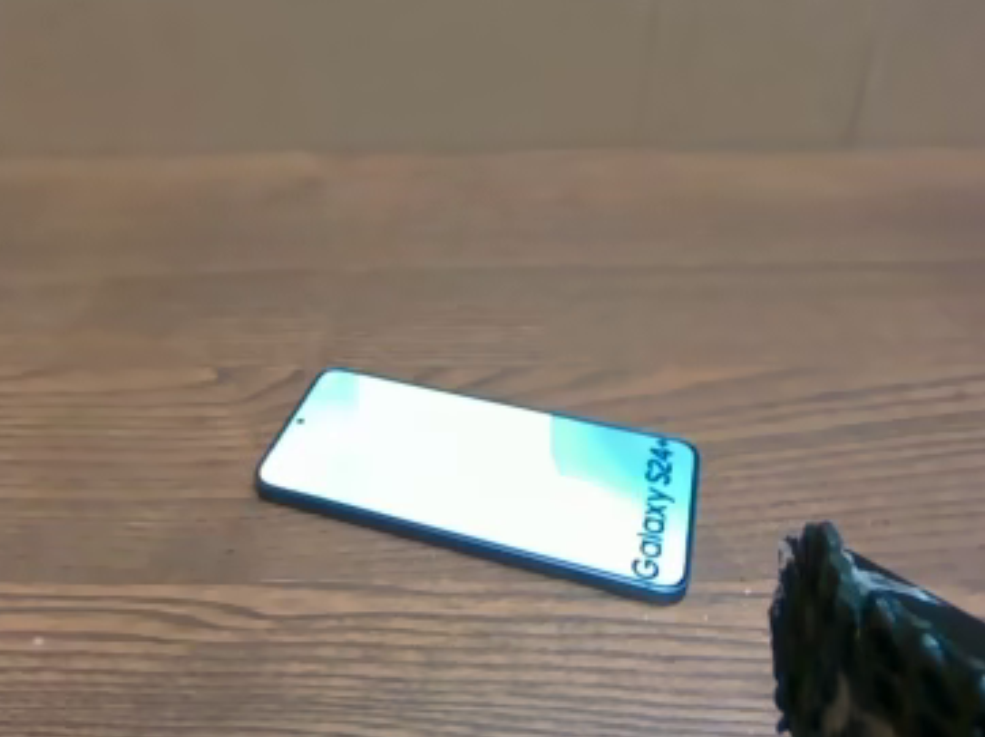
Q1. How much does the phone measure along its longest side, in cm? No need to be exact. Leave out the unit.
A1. 15

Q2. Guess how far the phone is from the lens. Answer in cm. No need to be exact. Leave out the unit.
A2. 32

